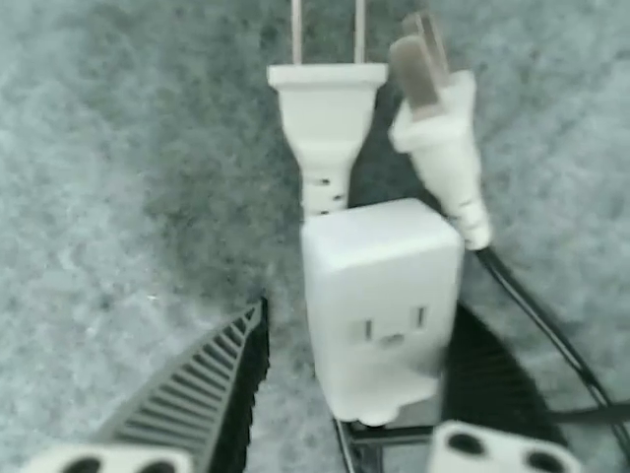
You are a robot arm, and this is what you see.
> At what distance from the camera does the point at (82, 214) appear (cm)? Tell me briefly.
The point at (82, 214) sits 11.0cm from the camera.
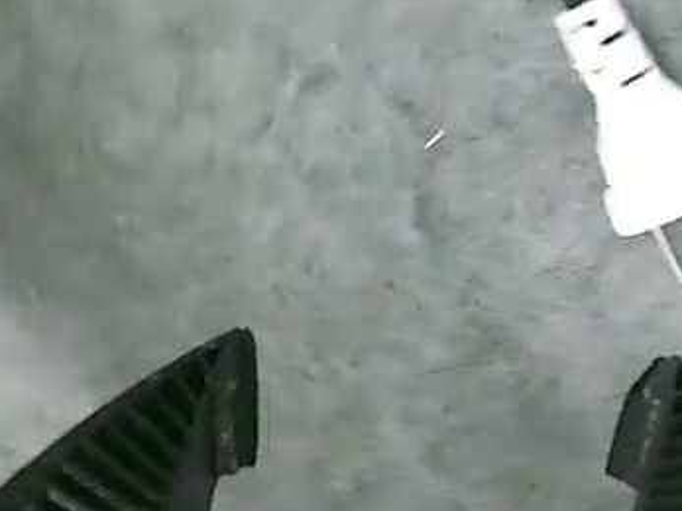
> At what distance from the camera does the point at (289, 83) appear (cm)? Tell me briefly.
The point at (289, 83) sits 17.1cm from the camera.
